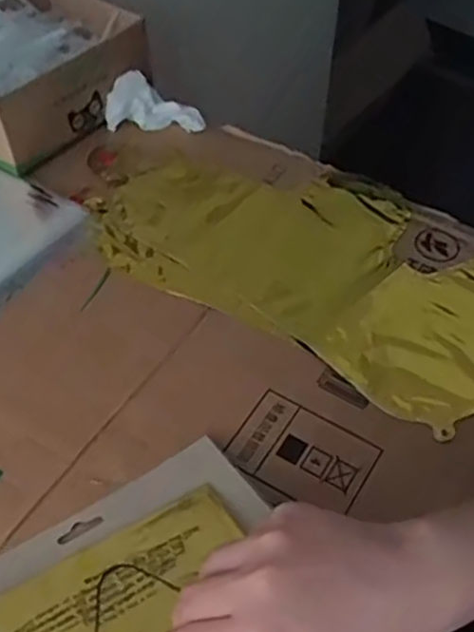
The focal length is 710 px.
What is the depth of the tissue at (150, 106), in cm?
65.4
